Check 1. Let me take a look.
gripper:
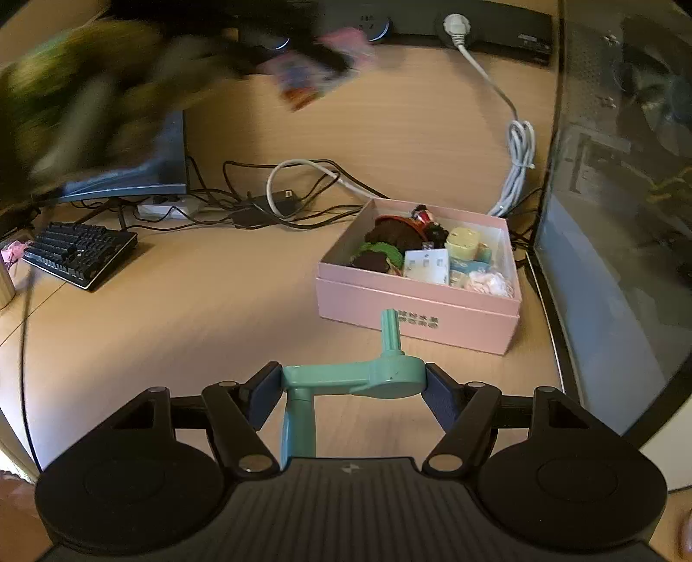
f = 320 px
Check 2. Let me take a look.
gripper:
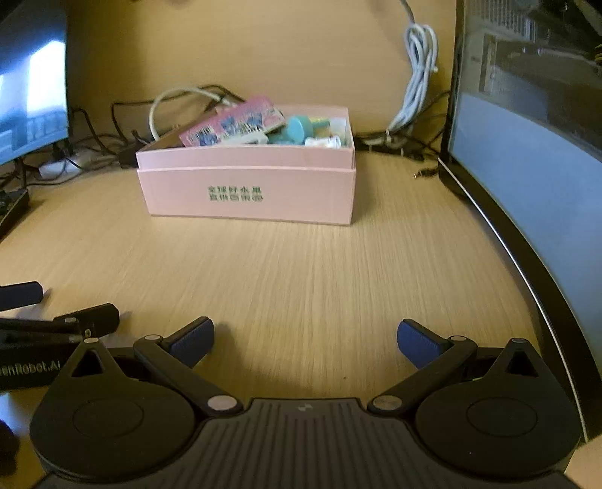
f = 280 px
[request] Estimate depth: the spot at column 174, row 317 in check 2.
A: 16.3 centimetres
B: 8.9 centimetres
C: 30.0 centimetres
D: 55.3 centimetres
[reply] A
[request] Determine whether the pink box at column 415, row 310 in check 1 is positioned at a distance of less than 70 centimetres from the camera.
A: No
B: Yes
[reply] B
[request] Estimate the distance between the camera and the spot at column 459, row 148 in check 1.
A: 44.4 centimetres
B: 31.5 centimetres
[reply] A
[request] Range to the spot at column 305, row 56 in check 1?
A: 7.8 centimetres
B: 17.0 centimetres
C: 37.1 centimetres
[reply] B
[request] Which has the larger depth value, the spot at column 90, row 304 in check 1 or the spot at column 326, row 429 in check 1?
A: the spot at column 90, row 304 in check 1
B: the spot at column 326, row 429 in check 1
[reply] A
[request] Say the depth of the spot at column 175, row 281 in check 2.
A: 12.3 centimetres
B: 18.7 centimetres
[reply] B
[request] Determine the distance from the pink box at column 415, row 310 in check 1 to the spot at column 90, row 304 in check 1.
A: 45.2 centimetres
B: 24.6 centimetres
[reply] A
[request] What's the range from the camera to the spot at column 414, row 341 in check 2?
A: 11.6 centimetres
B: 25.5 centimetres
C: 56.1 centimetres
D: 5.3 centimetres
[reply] A
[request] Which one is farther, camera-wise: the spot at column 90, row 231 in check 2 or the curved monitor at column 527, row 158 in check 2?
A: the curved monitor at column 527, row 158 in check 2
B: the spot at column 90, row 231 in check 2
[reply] B
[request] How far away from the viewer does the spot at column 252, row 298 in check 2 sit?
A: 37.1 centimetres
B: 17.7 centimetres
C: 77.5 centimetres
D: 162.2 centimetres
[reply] B
